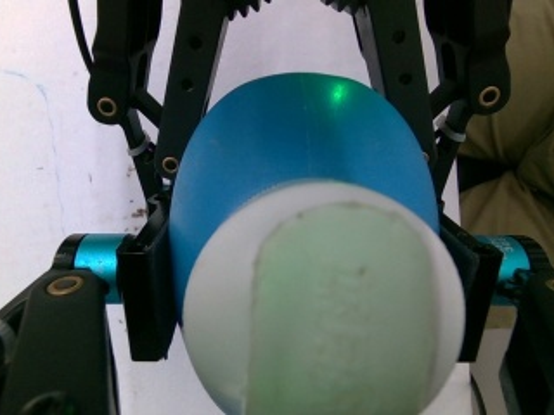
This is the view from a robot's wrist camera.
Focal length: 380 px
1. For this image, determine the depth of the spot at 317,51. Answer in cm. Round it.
28 cm
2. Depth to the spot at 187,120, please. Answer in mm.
112 mm
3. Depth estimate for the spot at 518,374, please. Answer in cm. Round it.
7 cm
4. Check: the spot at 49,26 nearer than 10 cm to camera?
No
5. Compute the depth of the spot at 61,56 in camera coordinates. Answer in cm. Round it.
27 cm
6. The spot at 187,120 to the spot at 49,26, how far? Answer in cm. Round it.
24 cm
